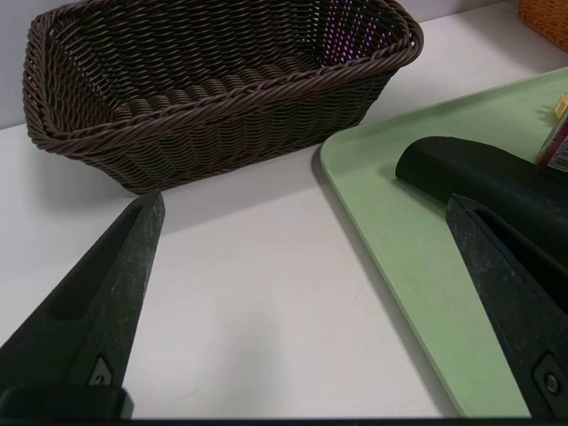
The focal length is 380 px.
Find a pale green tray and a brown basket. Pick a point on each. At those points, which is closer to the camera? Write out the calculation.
Pale green tray: at (500, 117), depth ≈ 36.6 cm
Brown basket: at (181, 89), depth ≈ 42.3 cm
Compare the depths: 36.6 < 42.3
Answer: pale green tray
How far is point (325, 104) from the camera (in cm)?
30.6
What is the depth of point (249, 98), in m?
0.26
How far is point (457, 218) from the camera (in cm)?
11.6
